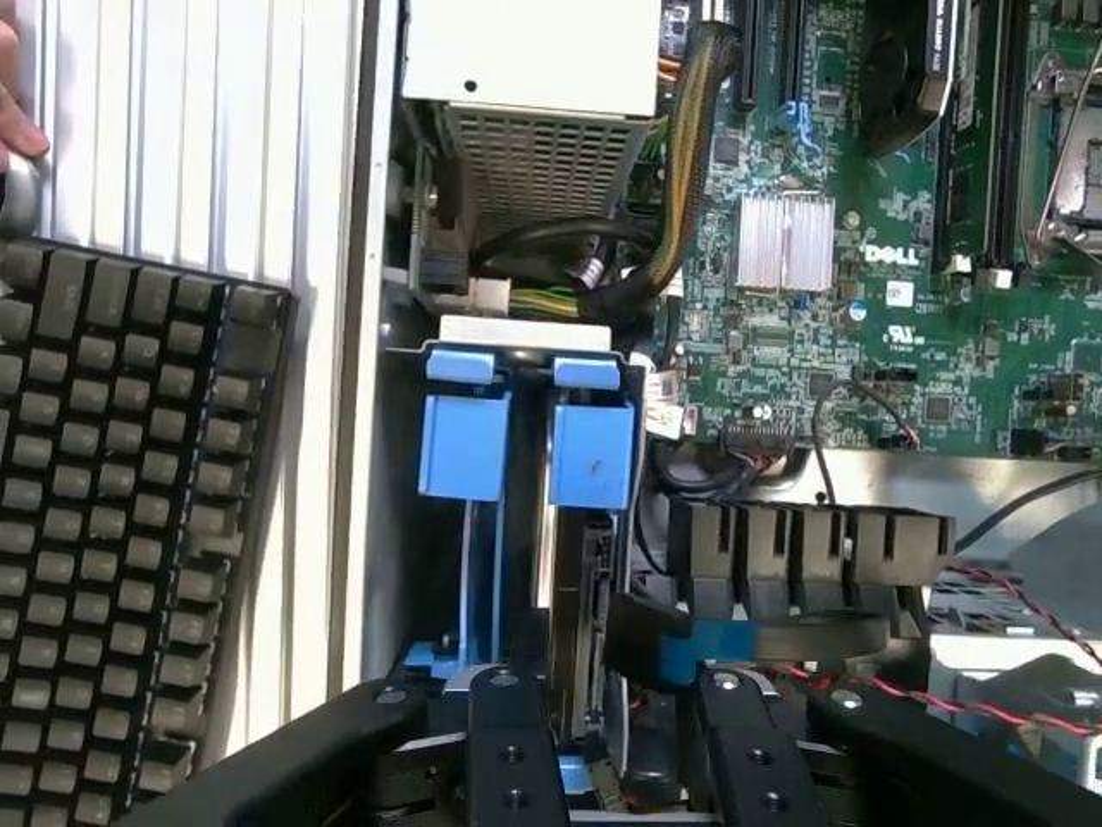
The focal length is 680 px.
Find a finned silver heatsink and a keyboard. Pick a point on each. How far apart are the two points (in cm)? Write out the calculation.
Finned silver heatsink: at (786, 231), depth ≈ 30.9 cm
Keyboard: at (140, 369), depth ≈ 29.7 cm
Difference in the image plane ≈ 29.6 cm
Depth difference = 30.9 − 29.7 = 1.2 cm
Total distance = √(difference in the image plane² + depth difference²) = √(29.6² + 1.2²) = 29.6 cm
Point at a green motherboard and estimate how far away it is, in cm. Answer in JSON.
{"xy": [977, 336], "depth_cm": 32.4}
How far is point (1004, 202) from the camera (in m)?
0.302
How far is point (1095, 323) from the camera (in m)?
0.327
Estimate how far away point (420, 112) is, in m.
0.174
